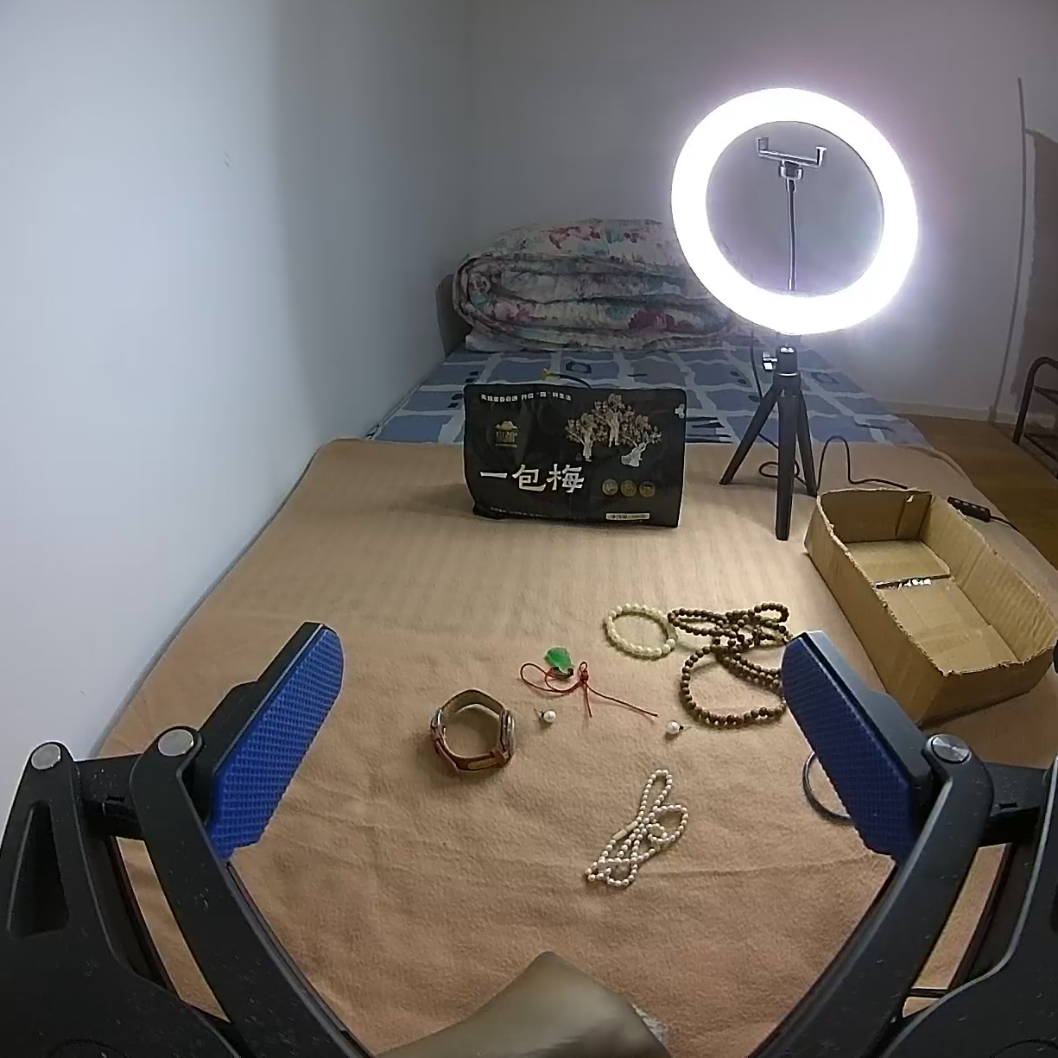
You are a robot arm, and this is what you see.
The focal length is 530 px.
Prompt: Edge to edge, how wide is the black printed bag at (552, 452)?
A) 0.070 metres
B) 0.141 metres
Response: B)

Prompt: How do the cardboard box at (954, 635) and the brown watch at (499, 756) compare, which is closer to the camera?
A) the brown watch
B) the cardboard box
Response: A)

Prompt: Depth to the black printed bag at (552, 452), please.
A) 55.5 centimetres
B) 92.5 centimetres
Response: A)

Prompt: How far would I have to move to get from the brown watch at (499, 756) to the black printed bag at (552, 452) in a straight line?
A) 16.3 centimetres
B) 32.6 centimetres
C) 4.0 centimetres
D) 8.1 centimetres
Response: B)

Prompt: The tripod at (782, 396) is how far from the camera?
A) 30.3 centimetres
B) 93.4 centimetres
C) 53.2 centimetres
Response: C)

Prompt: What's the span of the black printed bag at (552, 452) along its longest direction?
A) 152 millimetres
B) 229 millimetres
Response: B)

